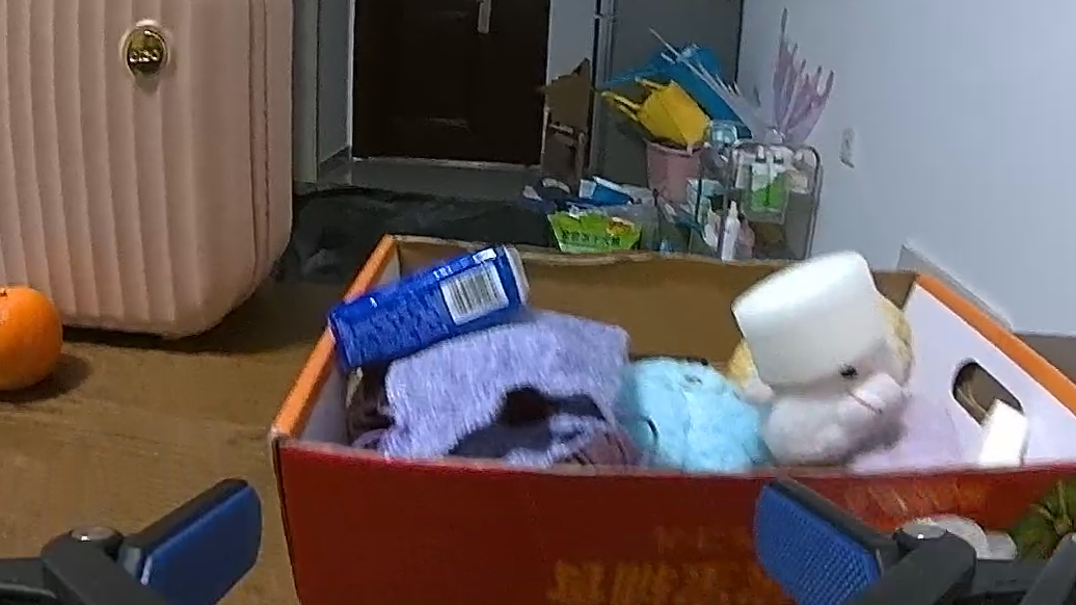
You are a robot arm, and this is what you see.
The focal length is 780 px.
Counting the blue pack and the blue fuzzy ball, how many lie further right in the image than the blue fuzzy ball: one or none? Answer: none
If the arm reached for the image centre instead of the white plush toy, which way would it be off from the white plush toy, right or left? Answer: left
Sweeping upward from the bottom border of the picture, would the blue fuzzy ball be reached after the blue pack? Answer: no
To get the white plush toy out of the picture by the shortest sideways route, do I slide it right or left? Answer: right
If you stood facing the lens, would the blue pack be on your right compared to the blue fuzzy ball? Answer: yes
Rejecting the object shown higher in the frame, which of the blue pack or the blue fuzzy ball would be chosen? Answer: the blue fuzzy ball
